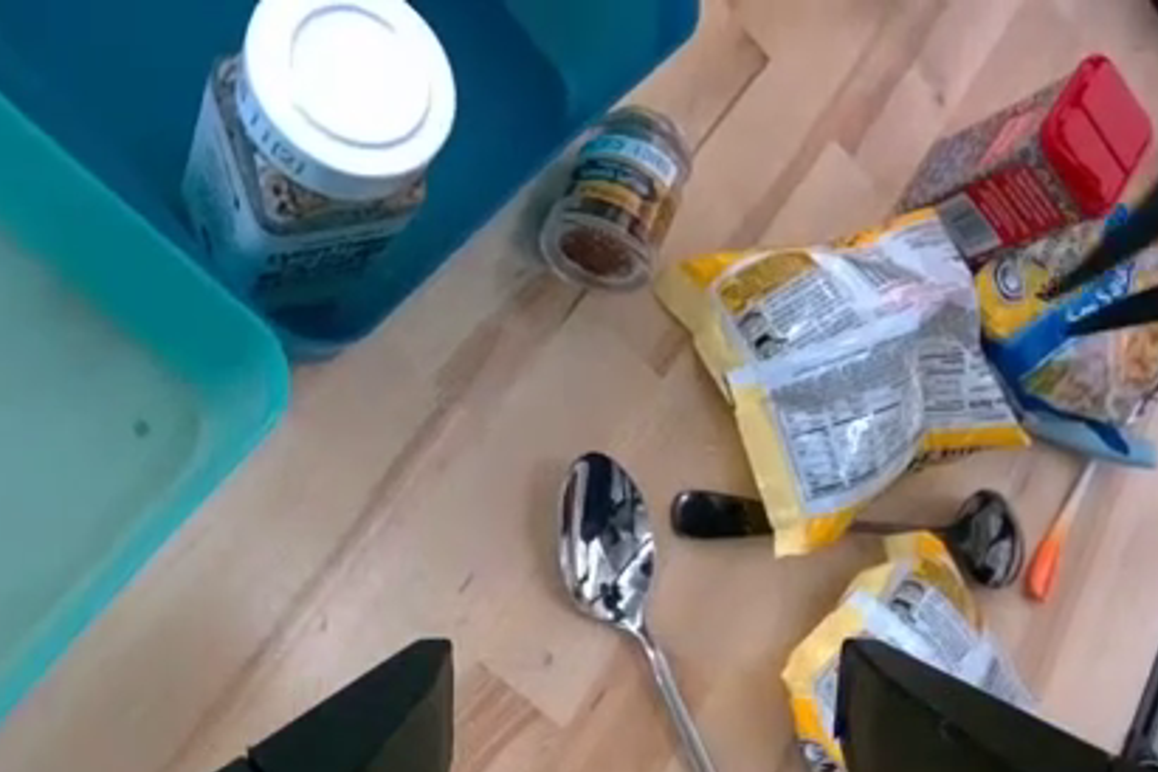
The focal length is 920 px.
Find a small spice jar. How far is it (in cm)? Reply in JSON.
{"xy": [615, 193], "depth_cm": 30.5}
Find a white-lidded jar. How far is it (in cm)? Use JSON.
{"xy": [325, 142], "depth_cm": 18.5}
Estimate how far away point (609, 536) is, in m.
0.309
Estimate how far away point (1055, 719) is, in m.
0.439
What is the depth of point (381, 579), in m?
0.293
